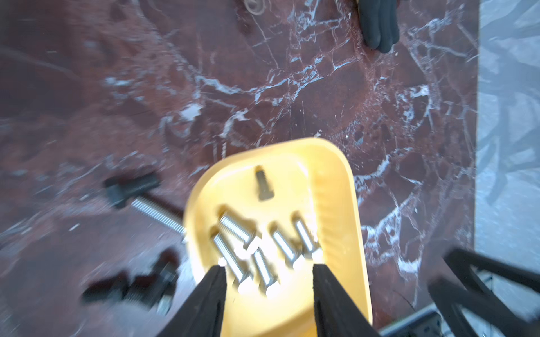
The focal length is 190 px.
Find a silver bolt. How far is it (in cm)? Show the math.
Pixel: (229, 222)
Edge pixels: (223, 214), (258, 248)
Apparent size = sqrt((258 - 223)**2 + (248 - 214)**2) = 49 px
Physical size ~ 5.0 cm
Distance from the camera = focal length * physical size / apparent size = 190 * 5.0 / 49 = 19.4 cm
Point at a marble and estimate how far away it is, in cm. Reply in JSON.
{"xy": [139, 87], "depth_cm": 18.1}
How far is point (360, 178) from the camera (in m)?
0.289
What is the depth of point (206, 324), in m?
0.069
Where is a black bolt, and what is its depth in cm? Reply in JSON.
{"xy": [122, 191], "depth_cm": 16.2}
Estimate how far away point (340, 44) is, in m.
0.263
